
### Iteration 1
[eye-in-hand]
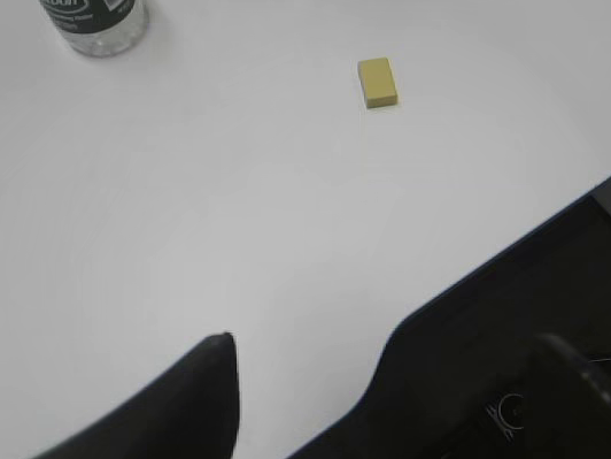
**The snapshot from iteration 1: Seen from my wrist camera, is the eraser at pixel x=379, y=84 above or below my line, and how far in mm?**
up by 27 mm


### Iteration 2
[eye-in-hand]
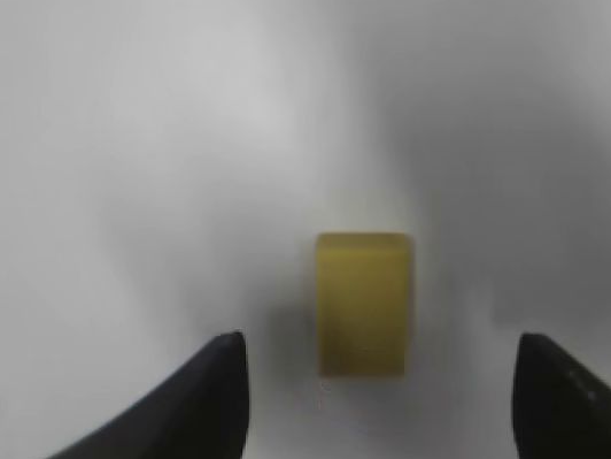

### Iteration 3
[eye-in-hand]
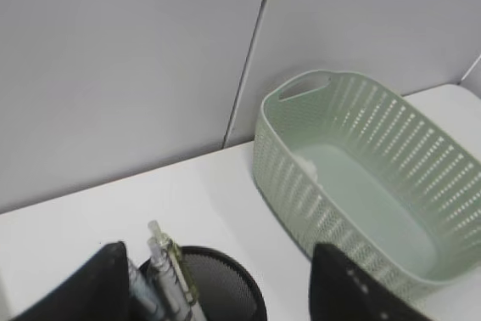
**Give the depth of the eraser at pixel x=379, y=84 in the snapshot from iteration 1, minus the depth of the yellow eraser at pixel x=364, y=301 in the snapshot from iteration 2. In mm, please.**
246 mm

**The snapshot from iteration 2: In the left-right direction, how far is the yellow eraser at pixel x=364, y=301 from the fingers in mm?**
left by 3 mm

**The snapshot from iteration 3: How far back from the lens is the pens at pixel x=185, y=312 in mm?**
250 mm

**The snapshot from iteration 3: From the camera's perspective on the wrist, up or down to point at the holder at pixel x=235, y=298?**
down

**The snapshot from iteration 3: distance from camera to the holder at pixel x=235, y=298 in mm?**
269 mm

